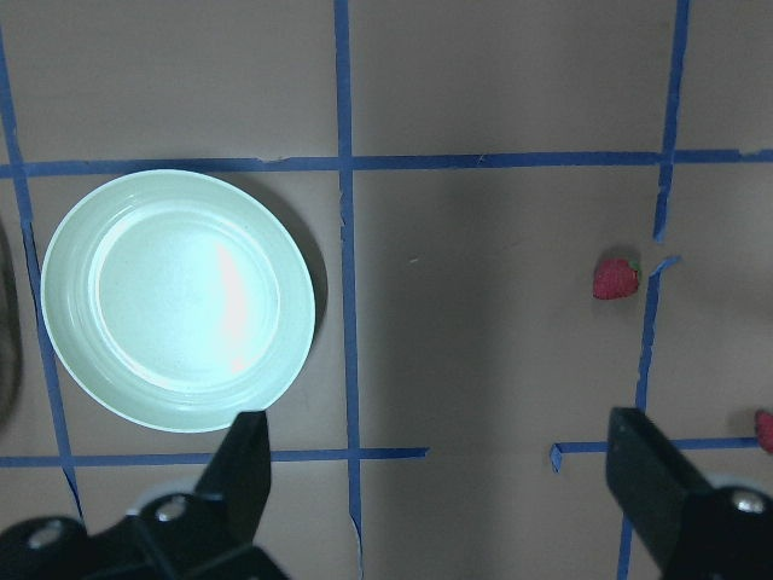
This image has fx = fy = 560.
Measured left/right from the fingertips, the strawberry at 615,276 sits 6 inches right.
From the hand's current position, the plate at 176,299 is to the left.
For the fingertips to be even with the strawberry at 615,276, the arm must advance 10 inches.
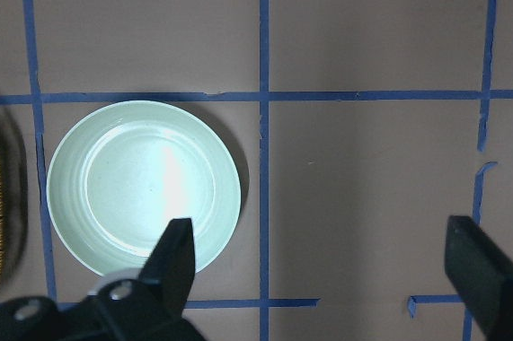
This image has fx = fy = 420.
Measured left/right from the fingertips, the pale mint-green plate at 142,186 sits 7 inches left.
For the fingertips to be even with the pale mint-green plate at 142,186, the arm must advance 11 inches.
